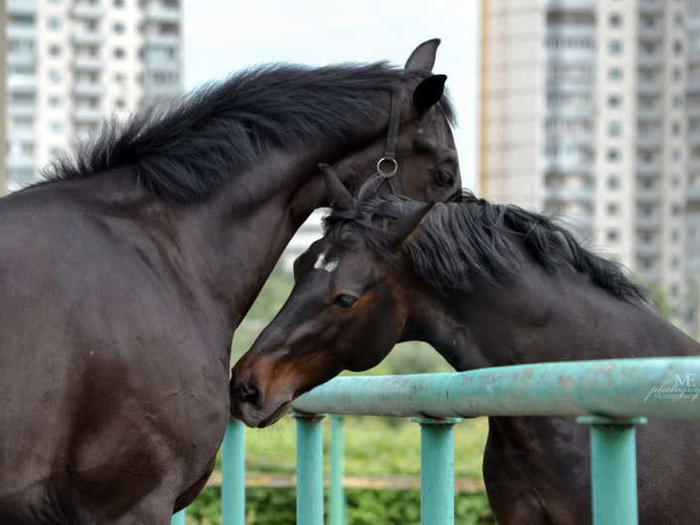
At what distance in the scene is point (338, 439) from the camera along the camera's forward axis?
30.8ft

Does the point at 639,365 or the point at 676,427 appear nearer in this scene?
the point at 639,365

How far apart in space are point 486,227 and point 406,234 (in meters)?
0.40

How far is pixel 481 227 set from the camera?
305 inches

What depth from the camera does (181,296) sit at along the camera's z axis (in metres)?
6.98

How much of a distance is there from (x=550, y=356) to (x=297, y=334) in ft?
3.00

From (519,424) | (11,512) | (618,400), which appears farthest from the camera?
(519,424)

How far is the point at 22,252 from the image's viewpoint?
6.54m

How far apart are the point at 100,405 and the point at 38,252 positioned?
23.0 inches

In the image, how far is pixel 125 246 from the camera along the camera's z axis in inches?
273

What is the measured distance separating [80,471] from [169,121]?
190 centimetres

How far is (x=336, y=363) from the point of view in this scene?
7.57 meters

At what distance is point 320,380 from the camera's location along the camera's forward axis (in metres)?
7.64

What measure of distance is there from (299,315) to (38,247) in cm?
119

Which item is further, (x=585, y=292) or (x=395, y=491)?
(x=395, y=491)

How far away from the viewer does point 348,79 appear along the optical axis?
8313 millimetres

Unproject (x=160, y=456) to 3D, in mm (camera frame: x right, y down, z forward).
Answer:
(-586, 601, 6443)

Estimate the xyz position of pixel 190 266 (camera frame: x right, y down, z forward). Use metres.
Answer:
(-0.55, 0.02, 7.19)

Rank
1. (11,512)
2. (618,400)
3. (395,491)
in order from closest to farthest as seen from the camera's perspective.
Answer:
(618,400) < (11,512) < (395,491)

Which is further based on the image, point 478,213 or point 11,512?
point 478,213

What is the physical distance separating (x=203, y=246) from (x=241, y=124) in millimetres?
649

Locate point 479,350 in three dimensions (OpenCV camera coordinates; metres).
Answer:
(0.47, 0.32, 7.65)

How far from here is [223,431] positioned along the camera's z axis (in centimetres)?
682
